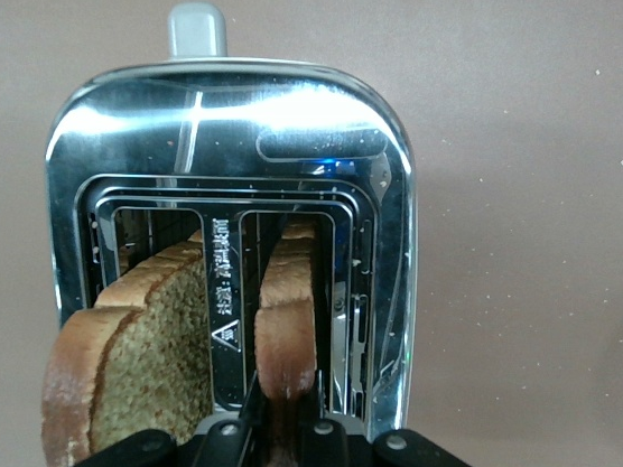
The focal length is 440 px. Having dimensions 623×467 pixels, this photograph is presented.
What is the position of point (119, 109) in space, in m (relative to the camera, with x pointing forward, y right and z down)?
(0.162, -0.072, -0.047)

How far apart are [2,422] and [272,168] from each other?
451mm

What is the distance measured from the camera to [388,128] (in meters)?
0.157

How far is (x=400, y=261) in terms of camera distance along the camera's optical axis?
168mm

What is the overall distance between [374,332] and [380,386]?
0.025 meters

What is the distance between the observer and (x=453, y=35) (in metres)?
0.313

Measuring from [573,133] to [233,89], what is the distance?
280 millimetres

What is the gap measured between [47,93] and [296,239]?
0.938ft

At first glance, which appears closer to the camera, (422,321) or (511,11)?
(511,11)

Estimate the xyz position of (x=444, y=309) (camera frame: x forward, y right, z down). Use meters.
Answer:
(0.364, 0.112, 0.064)

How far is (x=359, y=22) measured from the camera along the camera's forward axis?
31.6 cm

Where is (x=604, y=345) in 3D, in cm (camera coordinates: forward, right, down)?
(36.0, 24.6, 9.4)

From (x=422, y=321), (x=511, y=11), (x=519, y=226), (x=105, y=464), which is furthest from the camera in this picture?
(x=422, y=321)

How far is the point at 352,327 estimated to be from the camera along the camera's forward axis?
0.578 ft

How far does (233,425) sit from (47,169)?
12.7 cm

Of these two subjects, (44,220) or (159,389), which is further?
(44,220)

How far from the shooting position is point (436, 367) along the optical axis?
37.8 cm

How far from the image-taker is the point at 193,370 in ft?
0.688

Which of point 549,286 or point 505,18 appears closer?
point 505,18

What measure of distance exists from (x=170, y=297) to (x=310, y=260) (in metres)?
0.062

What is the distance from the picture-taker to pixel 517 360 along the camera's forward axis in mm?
370

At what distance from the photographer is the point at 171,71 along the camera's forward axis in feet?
0.527

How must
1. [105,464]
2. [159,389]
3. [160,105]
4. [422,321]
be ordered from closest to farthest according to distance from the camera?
[105,464] < [160,105] < [159,389] < [422,321]
